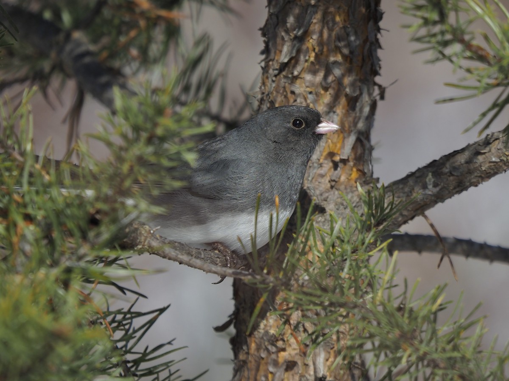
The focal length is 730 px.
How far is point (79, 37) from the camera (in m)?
0.372
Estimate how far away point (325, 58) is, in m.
0.298
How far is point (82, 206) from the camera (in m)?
0.191
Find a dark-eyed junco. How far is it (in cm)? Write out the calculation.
Pixel: (243, 178)
Edges: (171, 239), (320, 113)
Size in pixels = sqrt((320 - 171)^2 + (239 - 113)^2) = 195 px
Real size ≈ 8.3 cm
Depth = focal length * real size / size in pixels = 730 * 8.3 / 195 = 31.1 cm
